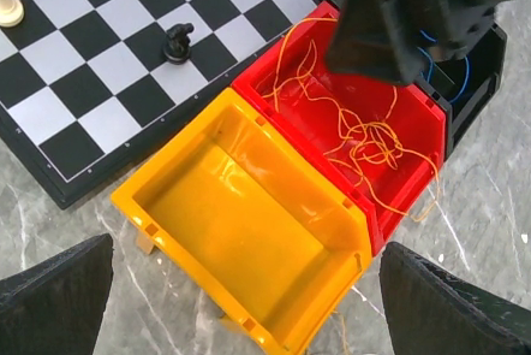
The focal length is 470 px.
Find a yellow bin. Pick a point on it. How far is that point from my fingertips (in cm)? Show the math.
Where the fingertips would meet: at (245, 250), depth: about 14.9 cm
Yellow bin: at (230, 200), depth: about 40.2 cm
Ahead = object depth - fingertip depth = 40.2 - 14.9 = 25.3 cm
Right of the fingertips: about -2.3 cm
Down from the fingertips: about -1.3 cm
Total distance = sqrt(ahead^2 + right^2 + down^2) = sqrt(25.3^2 + (-2.3)^2 + (-1.3)^2) = 25.4 cm
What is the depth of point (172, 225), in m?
0.38
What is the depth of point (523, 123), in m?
0.52
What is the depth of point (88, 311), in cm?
12.9
